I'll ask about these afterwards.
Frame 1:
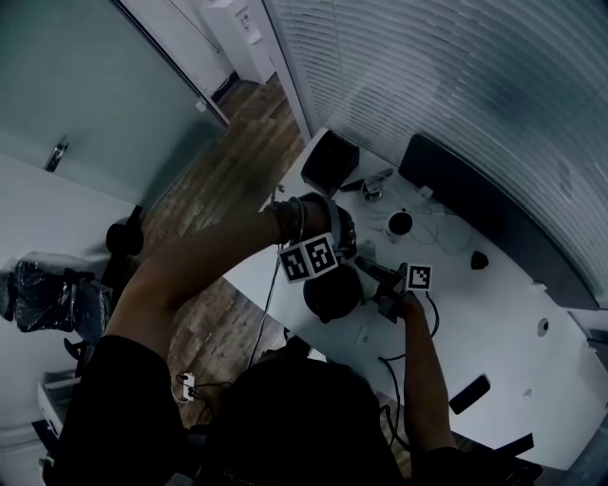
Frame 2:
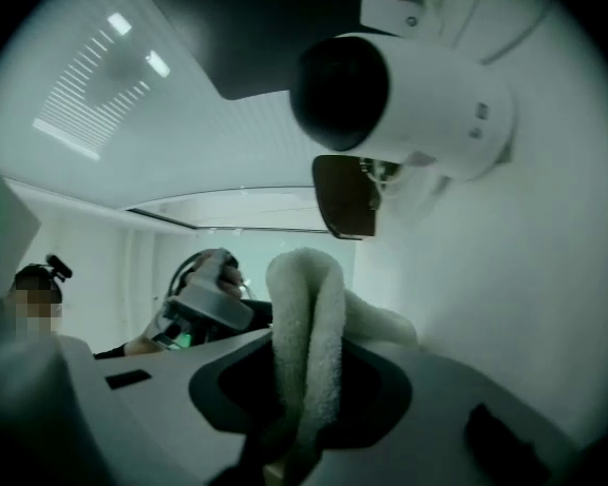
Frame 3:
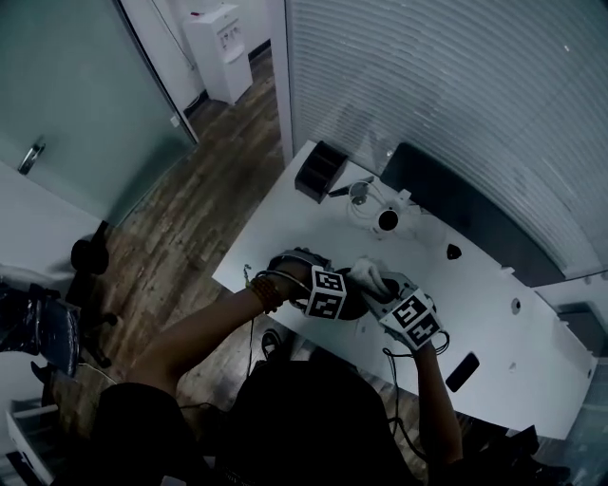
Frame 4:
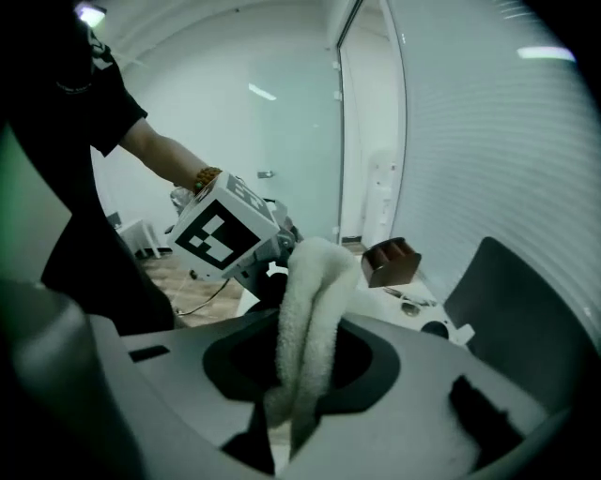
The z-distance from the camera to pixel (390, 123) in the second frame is 56 millimetres.
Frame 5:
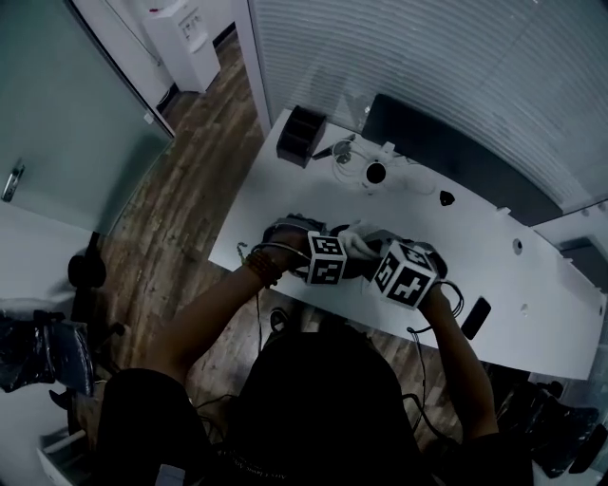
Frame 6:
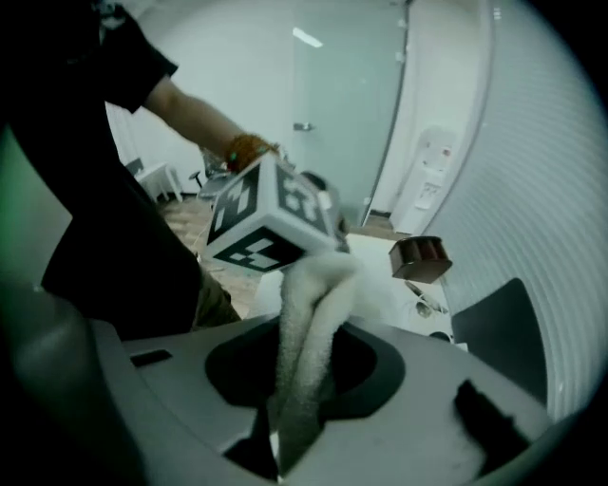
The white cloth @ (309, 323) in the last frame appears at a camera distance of 85 millimetres.
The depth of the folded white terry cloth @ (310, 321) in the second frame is 88 millimetres.
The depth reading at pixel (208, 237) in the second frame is 1573 millimetres.
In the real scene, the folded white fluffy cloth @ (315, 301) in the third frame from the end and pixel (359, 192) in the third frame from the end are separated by 1778 millimetres, point to point.
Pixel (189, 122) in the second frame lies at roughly 249 millimetres from the camera.
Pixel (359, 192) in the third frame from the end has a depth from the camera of 1611 millimetres.
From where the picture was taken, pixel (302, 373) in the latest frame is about 73 millimetres away.
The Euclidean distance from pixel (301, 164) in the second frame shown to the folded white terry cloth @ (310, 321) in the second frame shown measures 426 millimetres.
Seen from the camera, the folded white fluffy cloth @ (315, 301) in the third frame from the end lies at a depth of 90 millimetres.
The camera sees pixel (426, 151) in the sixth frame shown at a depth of 1043 millimetres.
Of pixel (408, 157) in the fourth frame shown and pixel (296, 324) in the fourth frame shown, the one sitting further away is pixel (408, 157) in the fourth frame shown.
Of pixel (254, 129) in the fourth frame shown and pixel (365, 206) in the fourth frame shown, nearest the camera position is pixel (254, 129) in the fourth frame shown.
